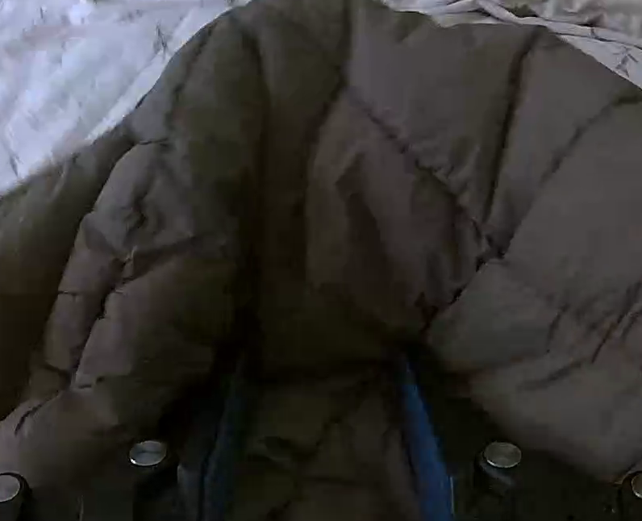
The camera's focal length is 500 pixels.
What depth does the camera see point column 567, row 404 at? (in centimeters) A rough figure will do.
10 centimeters.
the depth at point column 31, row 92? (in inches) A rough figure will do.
9 inches.
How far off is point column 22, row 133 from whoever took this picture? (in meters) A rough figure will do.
0.23 meters.
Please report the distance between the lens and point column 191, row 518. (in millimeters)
65 millimeters.
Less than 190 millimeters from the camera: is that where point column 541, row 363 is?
Yes.
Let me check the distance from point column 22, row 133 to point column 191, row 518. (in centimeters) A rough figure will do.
25 centimeters.
